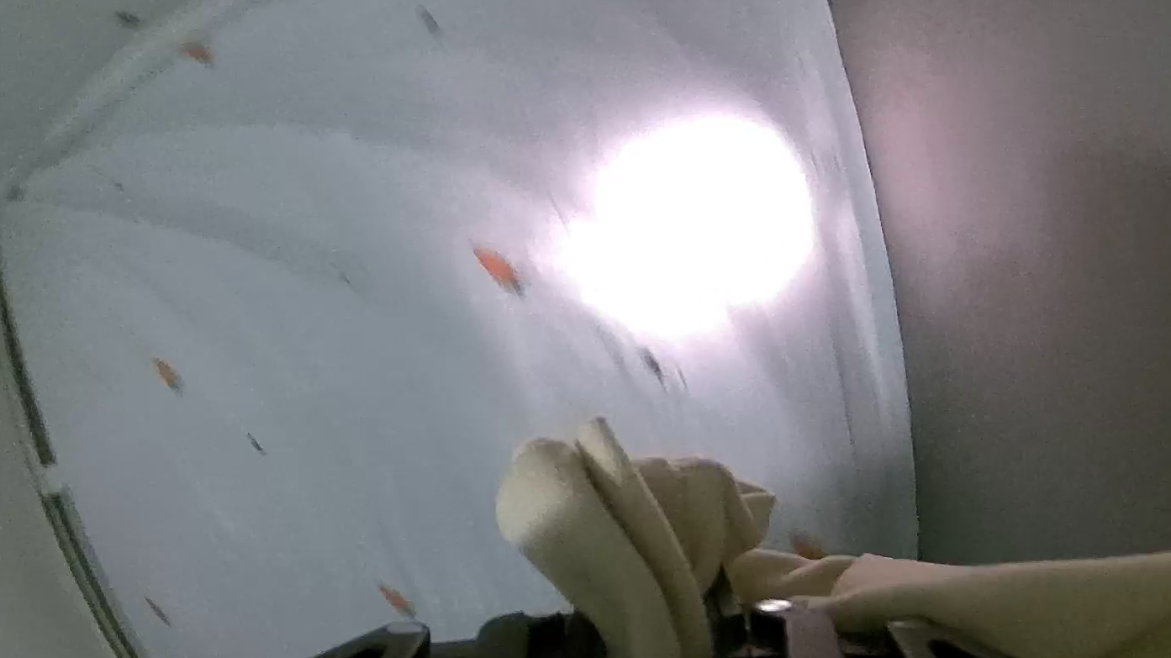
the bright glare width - 30.0 cm
